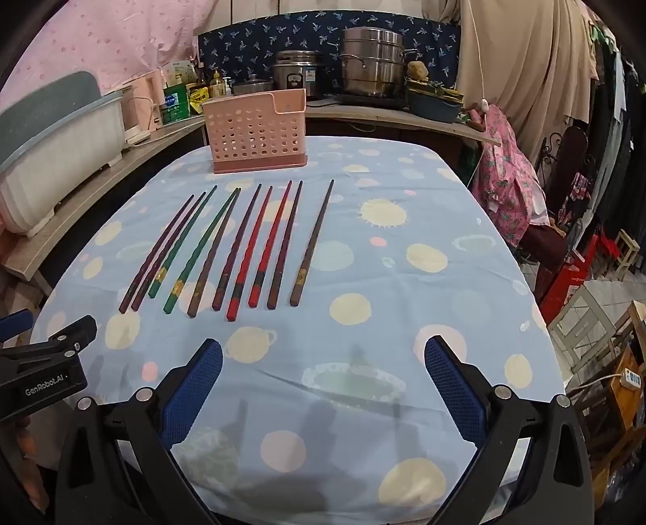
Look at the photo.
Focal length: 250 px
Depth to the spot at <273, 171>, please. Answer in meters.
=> 0.417 m
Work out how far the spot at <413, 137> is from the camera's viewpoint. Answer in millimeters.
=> 823 mm
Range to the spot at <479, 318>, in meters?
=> 0.199 m
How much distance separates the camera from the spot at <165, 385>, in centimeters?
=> 6.9 cm
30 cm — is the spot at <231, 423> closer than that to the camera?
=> Yep
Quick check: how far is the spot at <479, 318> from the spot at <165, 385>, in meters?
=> 0.239 m
